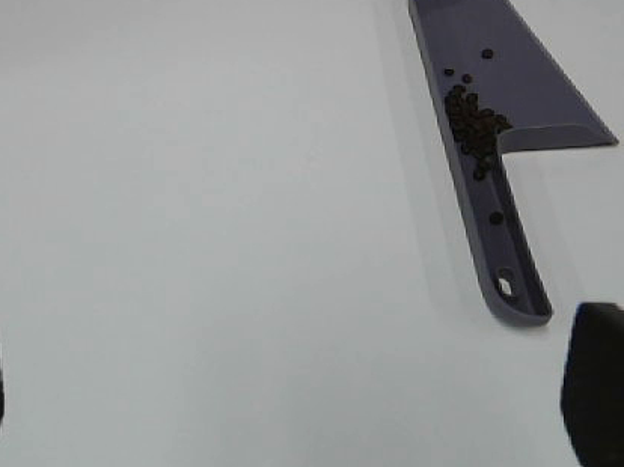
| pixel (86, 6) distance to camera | 24.2 in |
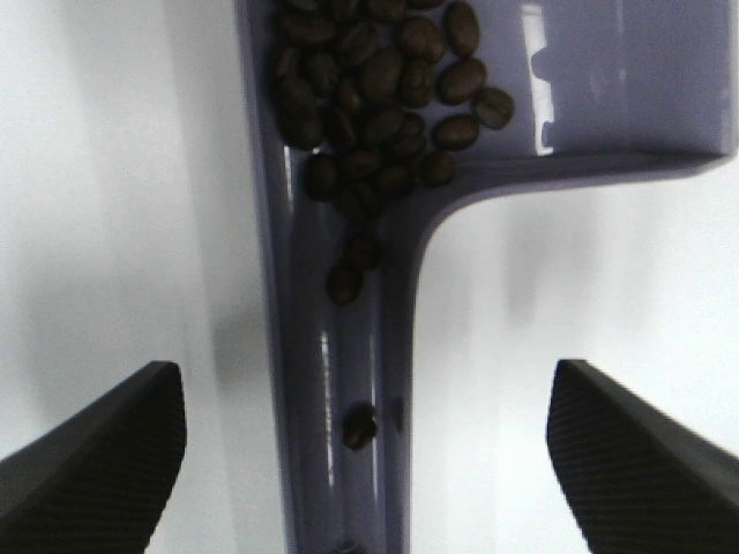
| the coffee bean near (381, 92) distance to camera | 5.3 in |
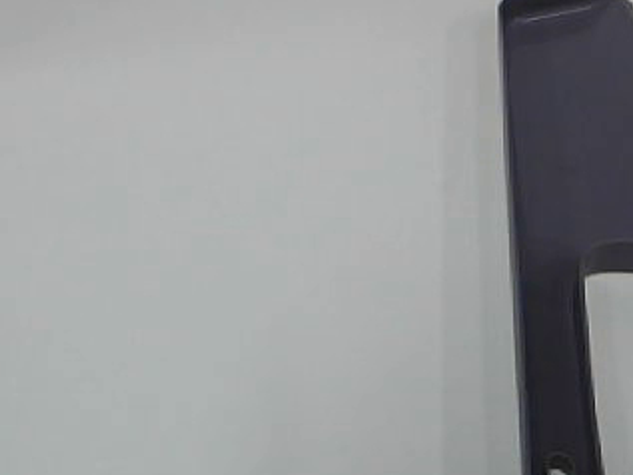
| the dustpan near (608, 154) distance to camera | 20.3 in |
